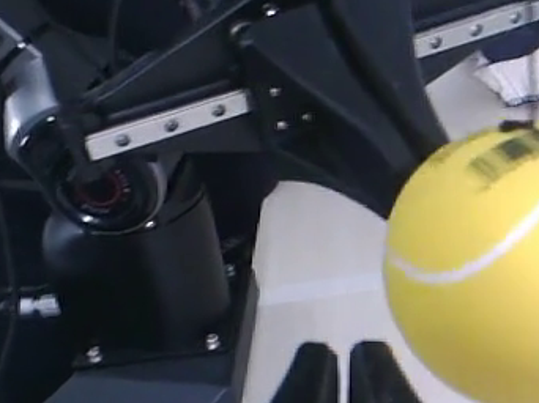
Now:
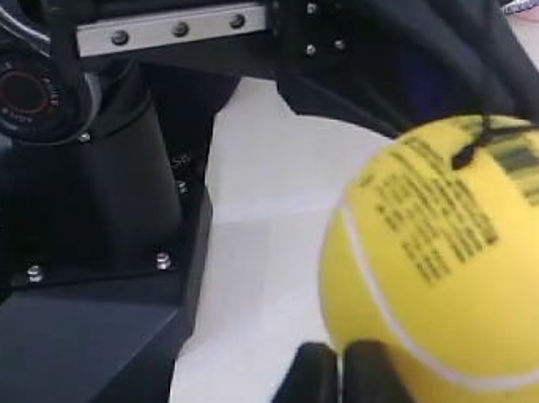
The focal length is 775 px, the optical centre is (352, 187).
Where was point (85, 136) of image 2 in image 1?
[151, 223]
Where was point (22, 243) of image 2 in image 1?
[85, 325]
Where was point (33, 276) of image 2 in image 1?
[93, 357]
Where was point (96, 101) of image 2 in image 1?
[162, 190]
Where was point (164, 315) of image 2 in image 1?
[213, 395]
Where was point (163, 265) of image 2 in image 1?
[212, 345]
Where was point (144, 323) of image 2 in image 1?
[194, 402]
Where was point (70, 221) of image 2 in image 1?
[128, 304]
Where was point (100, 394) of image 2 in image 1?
out of view
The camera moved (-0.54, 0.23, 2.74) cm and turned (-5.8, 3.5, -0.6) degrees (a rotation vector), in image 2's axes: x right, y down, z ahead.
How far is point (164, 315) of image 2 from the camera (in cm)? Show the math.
Match in image 1: (213, 395)
Lens distortion: small
Without the rotation = (213, 395) rotated by (5.8, -3.5, 0.6) degrees = (165, 313)
Disparity in y = 313 - 315 = -2 px, too small to triangulate
Depth by eye ≈ 41.8 cm
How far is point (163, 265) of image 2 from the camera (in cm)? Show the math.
Match in image 1: (212, 345)
Lens distortion: small
Without the rotation = (212, 345) rotated by (5.8, -3.5, 0.6) degrees = (164, 264)
Disparity in x = 164 - 163 = 1 px, too small to triangulate
Depth by eye ≈ 43.7 cm
